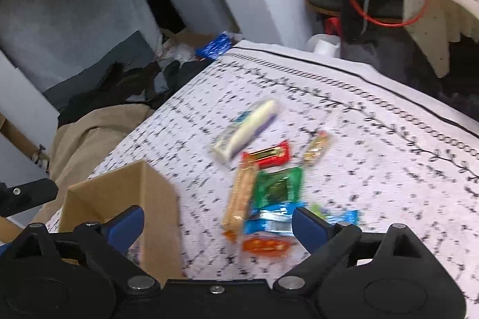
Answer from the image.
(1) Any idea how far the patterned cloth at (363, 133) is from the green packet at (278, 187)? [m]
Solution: 0.141m
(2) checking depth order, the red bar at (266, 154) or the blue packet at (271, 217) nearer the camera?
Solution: The blue packet
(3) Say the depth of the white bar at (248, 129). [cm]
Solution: 37.1cm
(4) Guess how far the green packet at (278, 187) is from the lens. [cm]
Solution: 27.6cm
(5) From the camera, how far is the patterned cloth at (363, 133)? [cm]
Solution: 29.5cm
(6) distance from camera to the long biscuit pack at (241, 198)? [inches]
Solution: 11.1in
